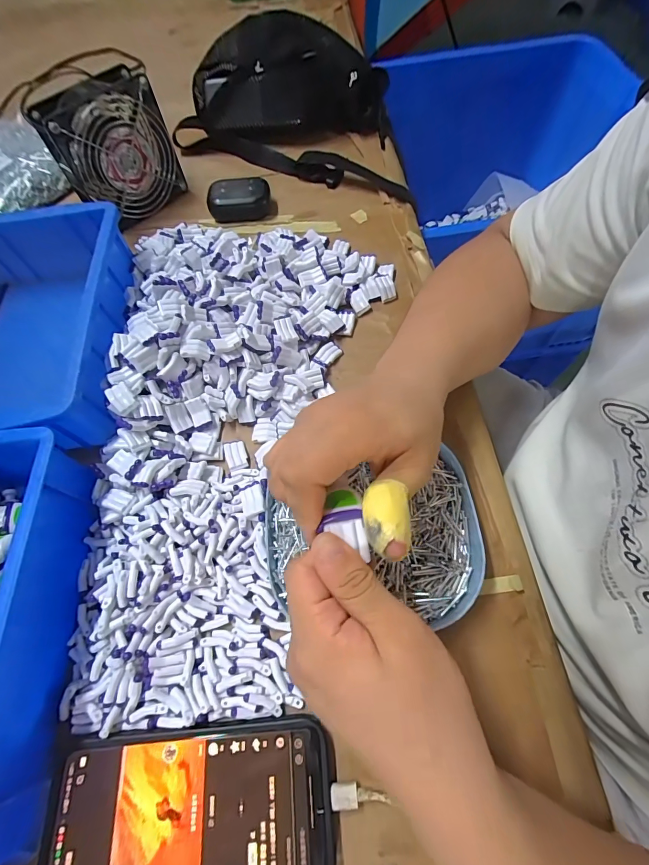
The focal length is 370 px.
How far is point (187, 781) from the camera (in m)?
0.207
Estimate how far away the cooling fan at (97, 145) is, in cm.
41.2
